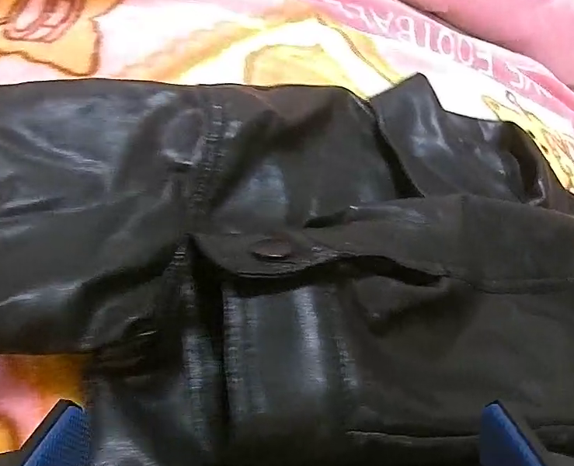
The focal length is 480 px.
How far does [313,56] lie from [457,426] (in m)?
0.35

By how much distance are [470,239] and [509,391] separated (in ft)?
0.27

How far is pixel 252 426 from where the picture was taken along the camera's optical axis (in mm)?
145

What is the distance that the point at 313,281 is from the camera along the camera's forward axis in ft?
0.59

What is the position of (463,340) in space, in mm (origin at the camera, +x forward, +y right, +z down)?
(202, 80, 47)

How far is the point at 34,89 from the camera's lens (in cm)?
23.7

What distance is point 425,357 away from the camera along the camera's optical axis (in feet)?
0.61

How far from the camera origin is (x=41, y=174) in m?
0.20

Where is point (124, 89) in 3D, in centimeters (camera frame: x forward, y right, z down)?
(25.3, -9.1, -8.3)

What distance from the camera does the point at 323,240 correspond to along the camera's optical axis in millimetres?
194

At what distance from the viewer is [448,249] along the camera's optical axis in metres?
0.23

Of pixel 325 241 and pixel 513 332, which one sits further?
pixel 513 332

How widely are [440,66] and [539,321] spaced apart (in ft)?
1.26

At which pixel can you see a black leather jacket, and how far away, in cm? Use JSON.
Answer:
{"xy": [280, 278], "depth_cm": 17.4}

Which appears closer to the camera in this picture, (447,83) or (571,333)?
(571,333)

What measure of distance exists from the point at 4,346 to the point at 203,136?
5.55 inches

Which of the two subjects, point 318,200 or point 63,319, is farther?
point 318,200

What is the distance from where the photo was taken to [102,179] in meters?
0.21
